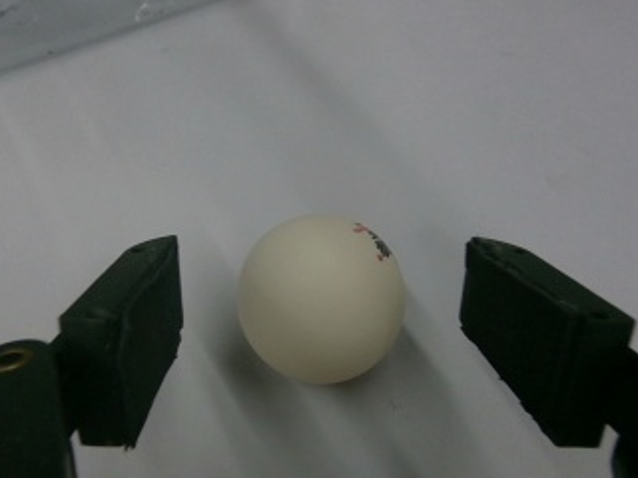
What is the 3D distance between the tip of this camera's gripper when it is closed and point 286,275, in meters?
0.022

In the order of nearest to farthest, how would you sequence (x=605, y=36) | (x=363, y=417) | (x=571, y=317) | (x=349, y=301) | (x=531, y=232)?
(x=571, y=317)
(x=349, y=301)
(x=363, y=417)
(x=531, y=232)
(x=605, y=36)

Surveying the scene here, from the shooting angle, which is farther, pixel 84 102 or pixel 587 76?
pixel 587 76

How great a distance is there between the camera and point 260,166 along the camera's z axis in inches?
5.71

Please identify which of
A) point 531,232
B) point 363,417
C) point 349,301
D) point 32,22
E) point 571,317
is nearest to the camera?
point 571,317

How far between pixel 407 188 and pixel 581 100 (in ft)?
0.276

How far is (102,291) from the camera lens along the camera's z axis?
67 millimetres

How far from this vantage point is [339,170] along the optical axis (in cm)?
14.7

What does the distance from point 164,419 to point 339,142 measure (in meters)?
0.103

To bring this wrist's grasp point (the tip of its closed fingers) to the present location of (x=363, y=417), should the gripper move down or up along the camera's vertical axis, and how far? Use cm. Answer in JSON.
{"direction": "down", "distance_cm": 3.9}

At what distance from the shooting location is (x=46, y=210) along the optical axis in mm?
130

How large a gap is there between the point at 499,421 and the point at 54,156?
15.7 centimetres

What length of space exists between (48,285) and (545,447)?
140mm

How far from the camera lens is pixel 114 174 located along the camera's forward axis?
13.8cm

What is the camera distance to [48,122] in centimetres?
14.6

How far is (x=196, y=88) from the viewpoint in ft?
0.522

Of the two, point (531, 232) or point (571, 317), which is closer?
point (571, 317)

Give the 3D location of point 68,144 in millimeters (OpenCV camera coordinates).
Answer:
(-86, -33, 142)

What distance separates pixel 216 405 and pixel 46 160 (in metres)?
0.100

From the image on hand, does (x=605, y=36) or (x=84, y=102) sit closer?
(x=84, y=102)

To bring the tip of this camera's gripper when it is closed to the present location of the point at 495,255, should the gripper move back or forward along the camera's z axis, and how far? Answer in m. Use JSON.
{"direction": "back", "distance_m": 0.025}

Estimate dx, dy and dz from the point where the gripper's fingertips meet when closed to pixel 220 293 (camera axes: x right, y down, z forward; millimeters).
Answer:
(-29, 9, 10)

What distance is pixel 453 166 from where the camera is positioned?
152 millimetres

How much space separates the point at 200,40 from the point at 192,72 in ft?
0.061

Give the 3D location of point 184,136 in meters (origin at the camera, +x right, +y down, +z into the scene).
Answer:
(-0.047, -0.036, 0.148)

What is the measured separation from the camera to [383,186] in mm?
146

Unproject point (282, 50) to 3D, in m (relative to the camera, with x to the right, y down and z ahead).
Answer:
(-0.015, -0.076, 0.173)
